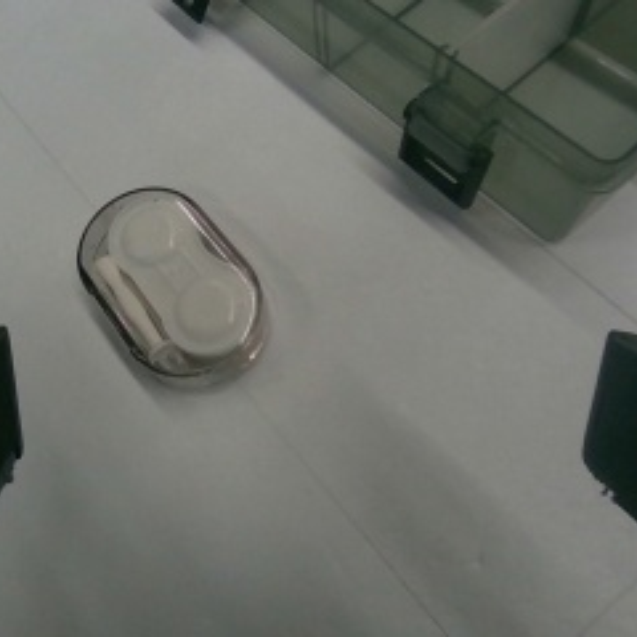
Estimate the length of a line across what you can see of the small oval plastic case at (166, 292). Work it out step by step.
Physical span ~ 4.0 cm
Edge pixels: (115, 328), (233, 246)
Apparent span = sqrt((233 - 115)**2 + (328 - 246)**2) = 144 px
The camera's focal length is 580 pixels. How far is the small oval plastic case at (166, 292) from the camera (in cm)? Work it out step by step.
Depth = focal length * physical span / apparent span = 580 * 4.0 / 144 = 16.1 cm
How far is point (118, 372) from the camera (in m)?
0.174
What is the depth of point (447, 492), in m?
0.147
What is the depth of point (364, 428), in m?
0.156
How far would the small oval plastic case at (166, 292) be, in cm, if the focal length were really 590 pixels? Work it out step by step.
Depth = focal length * physical span / apparent span = 590 * 4.0 / 144 = 16.4 cm
